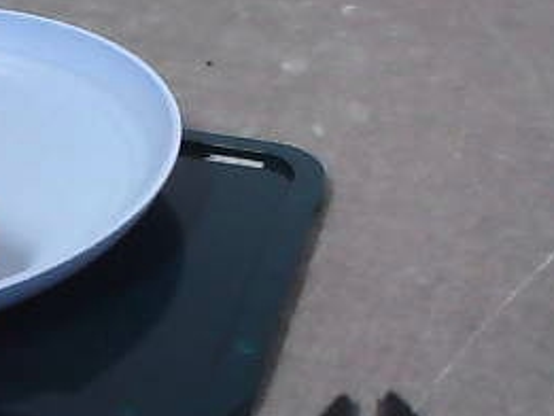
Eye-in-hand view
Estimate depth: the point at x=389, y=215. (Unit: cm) Roughly 36.8 cm
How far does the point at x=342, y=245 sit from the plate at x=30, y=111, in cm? Roughly 14.7 cm
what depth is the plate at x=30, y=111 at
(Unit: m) Roughly 0.406 m
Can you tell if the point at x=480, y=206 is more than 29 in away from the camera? No
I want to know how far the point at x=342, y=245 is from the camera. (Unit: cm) Roughly 35.1 cm
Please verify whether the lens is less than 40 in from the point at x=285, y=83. Yes
